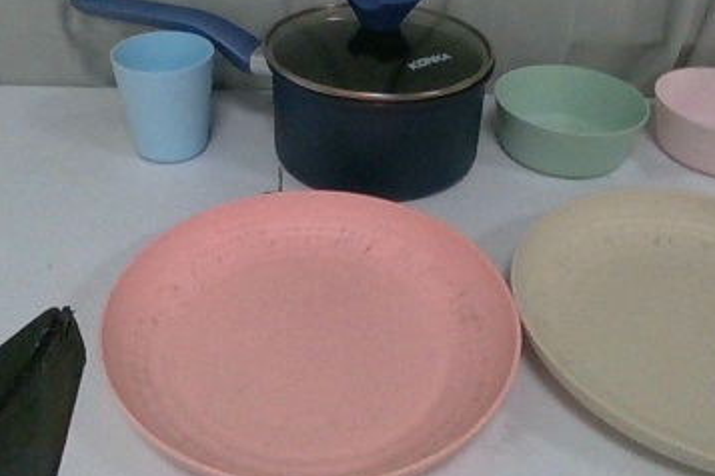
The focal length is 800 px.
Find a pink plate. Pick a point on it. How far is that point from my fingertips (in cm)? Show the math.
Where the fingertips would meet: pixel (387, 316), depth ≈ 10.2 cm
Pink plate: pixel (307, 345), depth ≈ 45.3 cm
Forward = object depth − fingertip depth = 45.3 − 10.2 = 35.1 cm
Right of the fingertips ≈ -1.5 cm
Down from the fingertips ≈ 9.0 cm
Distance = √(forward² + right² + down²) = √(35.1² + (-1.5)² + 9.0²) = 36.3 cm
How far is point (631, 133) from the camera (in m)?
0.59
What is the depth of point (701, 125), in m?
0.60
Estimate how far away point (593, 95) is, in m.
0.67
